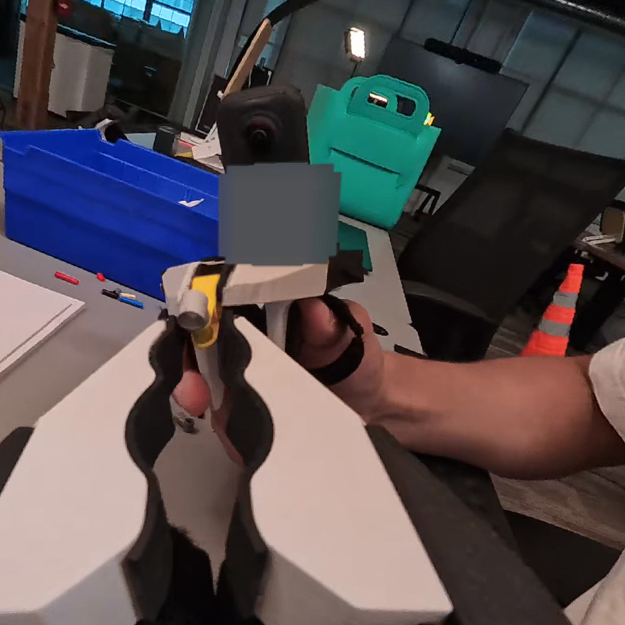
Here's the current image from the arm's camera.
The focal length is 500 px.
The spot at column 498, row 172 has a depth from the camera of 147.1 centimetres.
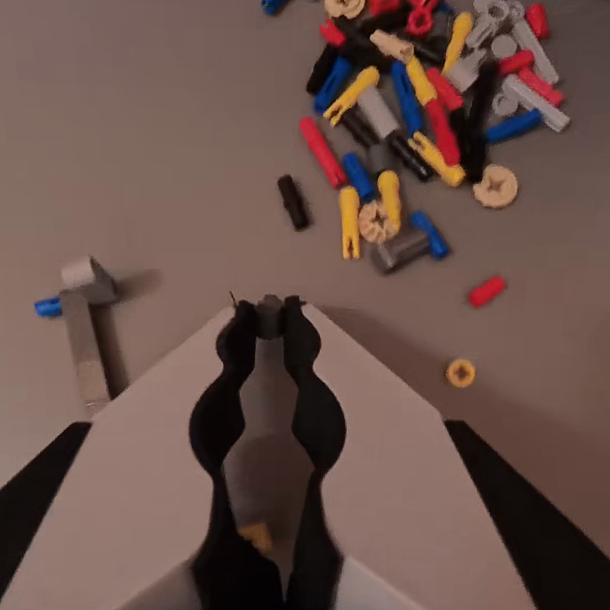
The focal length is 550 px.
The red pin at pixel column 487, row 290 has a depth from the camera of 16.1 centimetres.
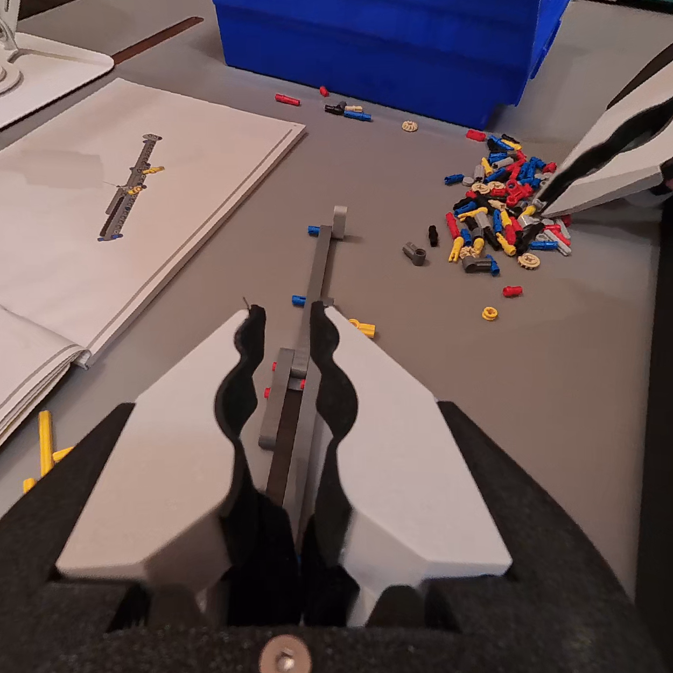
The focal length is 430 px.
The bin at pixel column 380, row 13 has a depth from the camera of 36.1 centimetres.
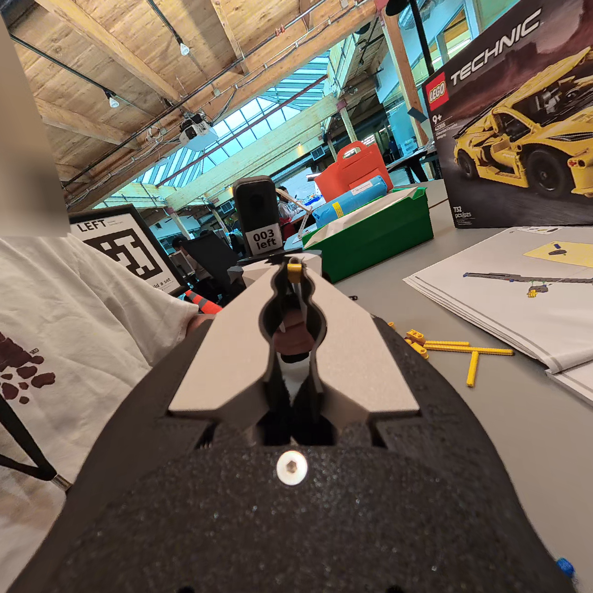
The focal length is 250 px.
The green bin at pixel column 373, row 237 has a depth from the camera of 51.2 centimetres.
